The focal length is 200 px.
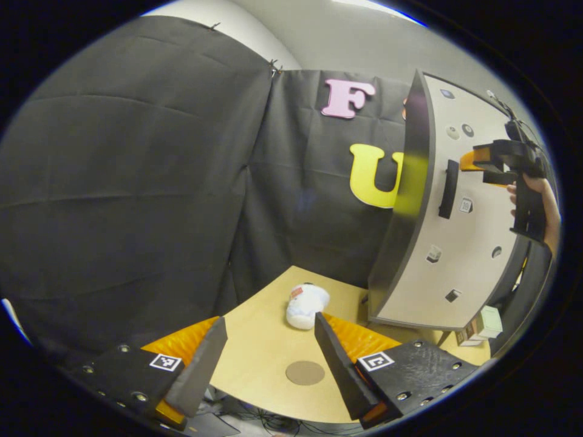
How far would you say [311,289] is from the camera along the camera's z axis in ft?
2.204

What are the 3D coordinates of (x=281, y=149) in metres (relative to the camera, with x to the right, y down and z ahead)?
(-0.048, -0.429, 0.995)

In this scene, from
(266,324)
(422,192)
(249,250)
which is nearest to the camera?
(422,192)

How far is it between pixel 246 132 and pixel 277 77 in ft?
1.749

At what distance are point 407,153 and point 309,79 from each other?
804 millimetres

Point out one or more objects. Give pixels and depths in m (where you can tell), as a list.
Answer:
- small white plush toy [306, 305]: 0.595 m
- light wooden table [259, 358]: 0.406 m
- round brown coaster [305, 372]

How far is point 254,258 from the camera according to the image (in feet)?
3.638

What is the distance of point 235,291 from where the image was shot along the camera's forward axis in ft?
3.852

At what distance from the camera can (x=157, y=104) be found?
0.497 m

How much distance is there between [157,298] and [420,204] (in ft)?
3.779

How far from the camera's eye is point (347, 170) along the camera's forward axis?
915 millimetres

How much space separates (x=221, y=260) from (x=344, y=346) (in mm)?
1103

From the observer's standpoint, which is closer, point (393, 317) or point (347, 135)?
point (393, 317)

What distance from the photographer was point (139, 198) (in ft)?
1.889

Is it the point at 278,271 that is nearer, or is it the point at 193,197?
the point at 193,197

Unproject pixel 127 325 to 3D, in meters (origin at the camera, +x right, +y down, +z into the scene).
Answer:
(-0.778, 0.597, 0.542)

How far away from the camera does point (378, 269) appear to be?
0.707 m

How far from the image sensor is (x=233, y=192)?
1.055 metres
